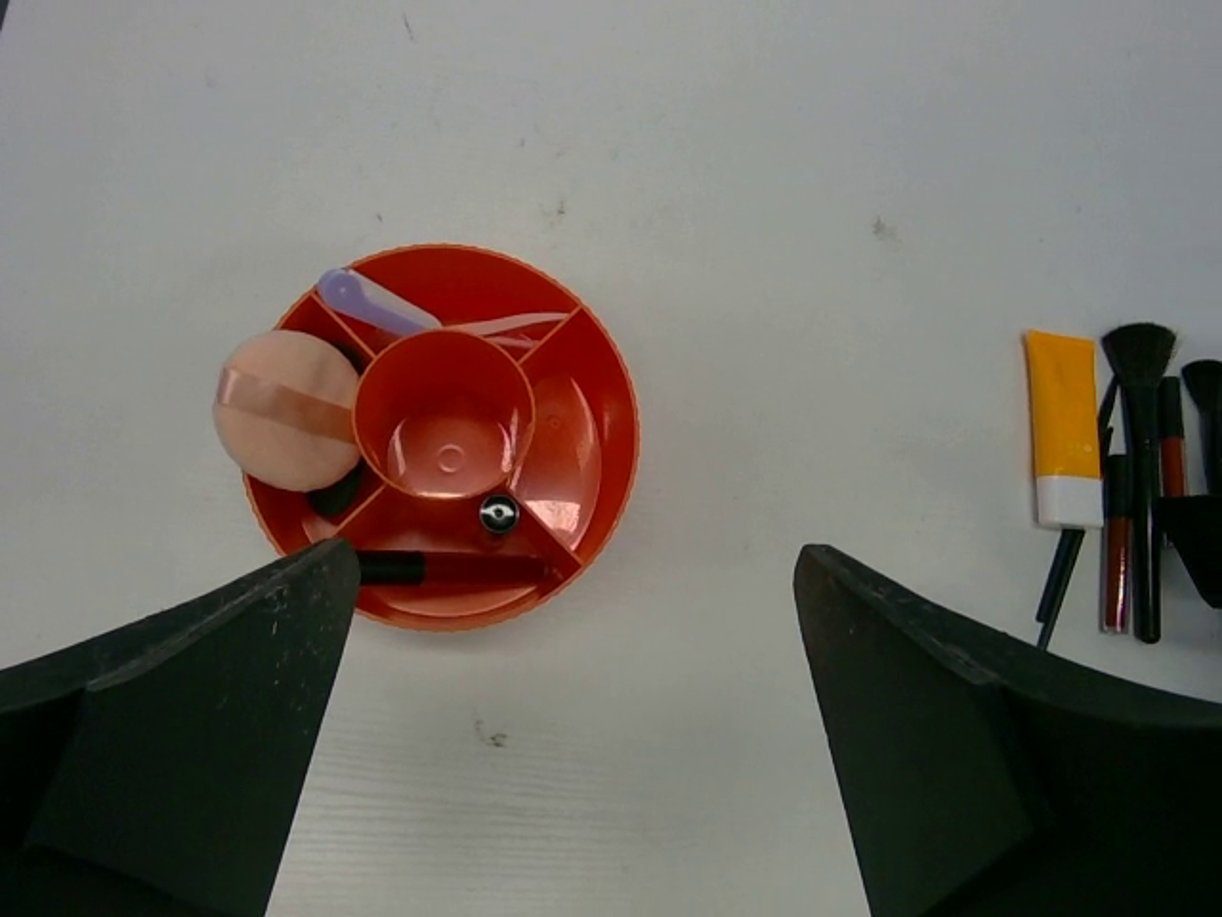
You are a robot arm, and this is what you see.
[request] Suppose a half-photo thumbnail must exclude the black cap at 1117,469. Which half, left or right, should it show?
(A) right
(B) left
[reply] (B)
[request] Suppose the robot wants the orange-white tube dead centre in its view. Should it rotate the camera right or left?
(A) left
(B) right
[reply] (B)
